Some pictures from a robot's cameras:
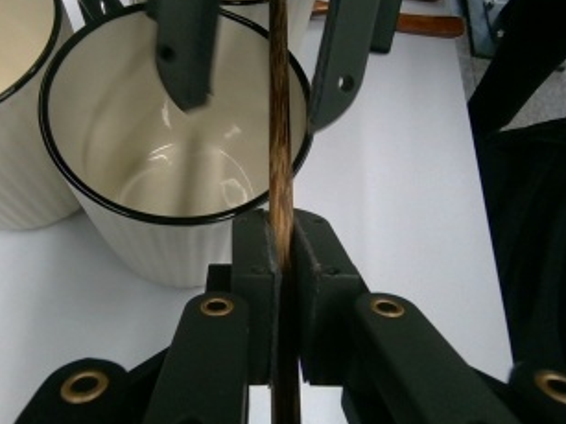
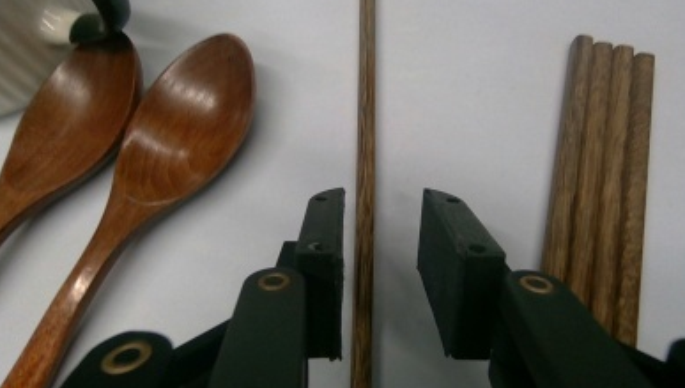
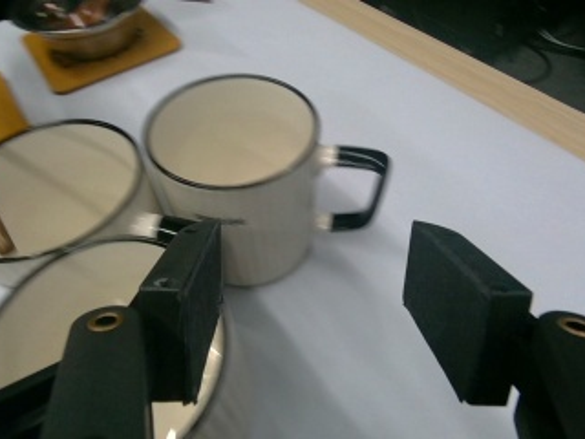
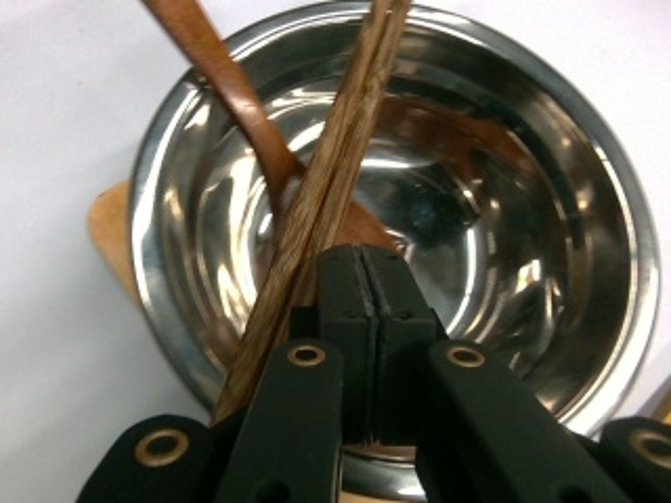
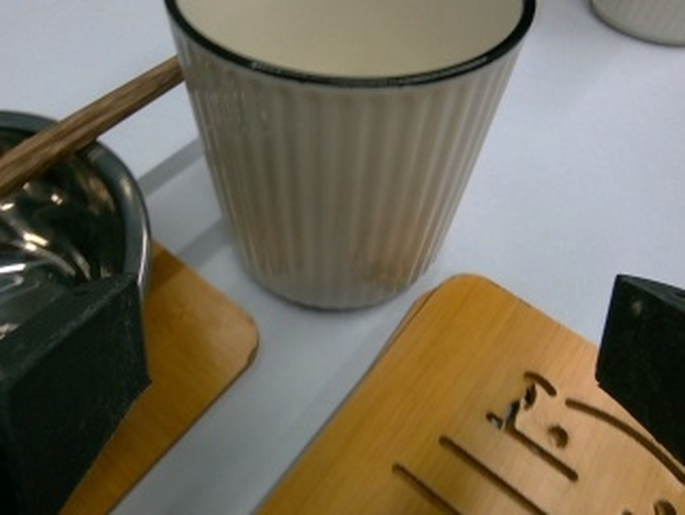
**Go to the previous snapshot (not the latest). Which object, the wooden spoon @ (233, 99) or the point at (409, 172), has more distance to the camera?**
The point at (409, 172)

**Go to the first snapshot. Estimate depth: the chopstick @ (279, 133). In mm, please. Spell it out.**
One hundred three millimetres

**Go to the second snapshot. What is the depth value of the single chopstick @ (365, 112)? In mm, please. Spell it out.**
One hundred forty-four millimetres

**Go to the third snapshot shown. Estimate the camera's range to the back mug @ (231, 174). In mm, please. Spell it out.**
Two hundred sixty-three millimetres

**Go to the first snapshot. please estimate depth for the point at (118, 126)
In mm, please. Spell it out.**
One hundred seventy-six millimetres

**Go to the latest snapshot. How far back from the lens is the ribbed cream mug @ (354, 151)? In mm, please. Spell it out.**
One hundred five millimetres

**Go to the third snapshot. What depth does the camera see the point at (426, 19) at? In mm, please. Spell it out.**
One thousand five hundred eighty-six millimetres

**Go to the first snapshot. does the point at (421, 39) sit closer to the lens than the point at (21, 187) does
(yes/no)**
No

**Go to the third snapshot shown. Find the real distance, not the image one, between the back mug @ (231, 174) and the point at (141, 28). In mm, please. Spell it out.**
Two hundred eighty-seven millimetres

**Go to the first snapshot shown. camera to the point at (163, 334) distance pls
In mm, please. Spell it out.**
One hundred eighty-seven millimetres

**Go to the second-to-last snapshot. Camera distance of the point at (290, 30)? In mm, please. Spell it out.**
One hundred thirty-three millimetres

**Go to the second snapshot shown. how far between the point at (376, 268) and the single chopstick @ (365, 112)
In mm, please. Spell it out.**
Fifty-nine millimetres

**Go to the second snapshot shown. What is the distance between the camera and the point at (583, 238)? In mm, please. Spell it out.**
One hundred fifteen millimetres

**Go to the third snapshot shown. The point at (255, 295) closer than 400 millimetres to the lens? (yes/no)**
Yes

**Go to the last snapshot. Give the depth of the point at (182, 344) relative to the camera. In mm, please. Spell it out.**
One hundred fifty-three millimetres

